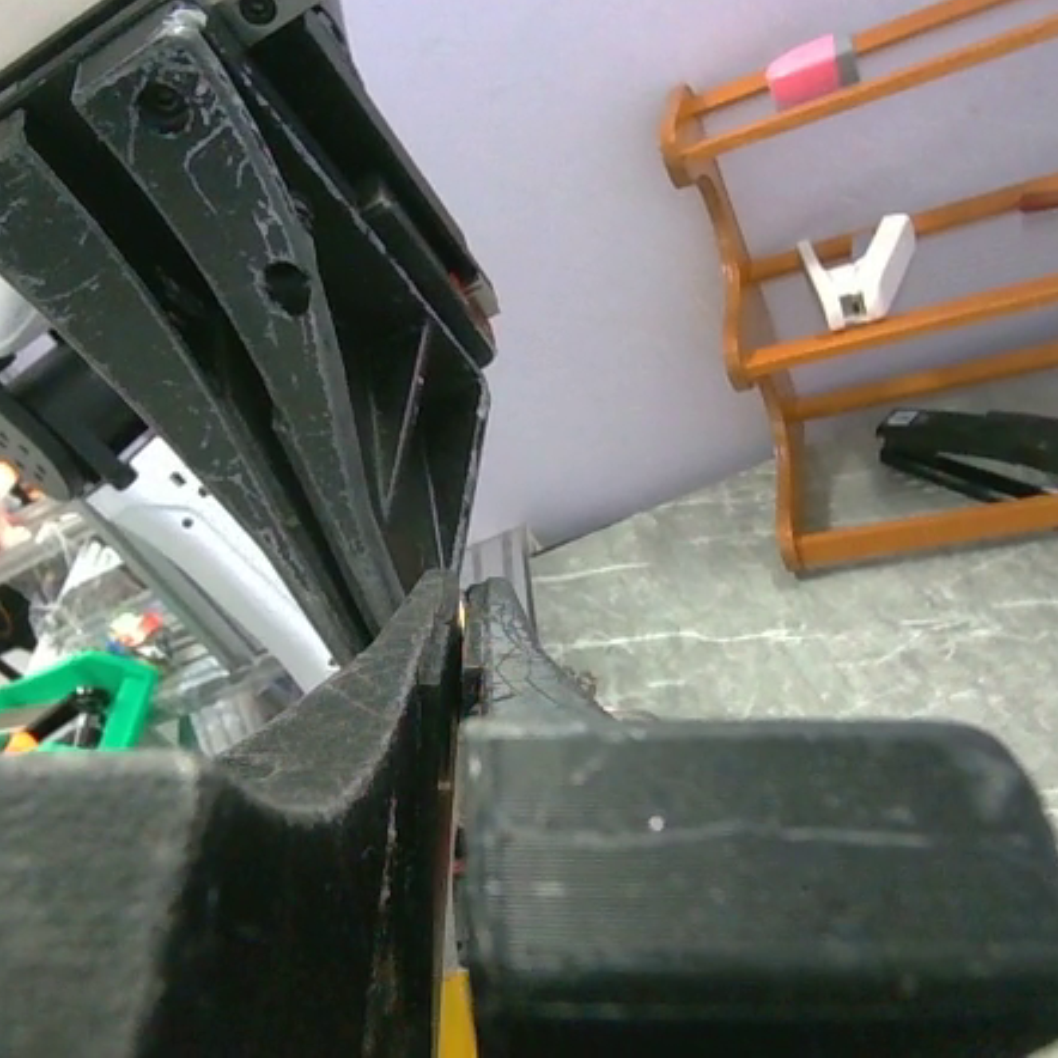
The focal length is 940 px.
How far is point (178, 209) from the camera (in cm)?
15.1
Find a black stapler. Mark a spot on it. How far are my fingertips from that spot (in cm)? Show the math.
Where the fingertips would meet: pixel (486, 583), depth ≈ 14.9 cm
Black stapler: pixel (980, 448), depth ≈ 63.1 cm
Forward = object depth - fingertip depth = 63.1 - 14.9 = 48.2 cm
Right of the fingertips ≈ 32.3 cm
Down from the fingertips ≈ -3.6 cm
Total distance = sqrt(forward^2 + right^2 + down^2) = sqrt(48.2^2 + 32.3^2 + (-3.6)^2) = 58.1 cm
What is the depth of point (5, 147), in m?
0.146
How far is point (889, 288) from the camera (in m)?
0.589
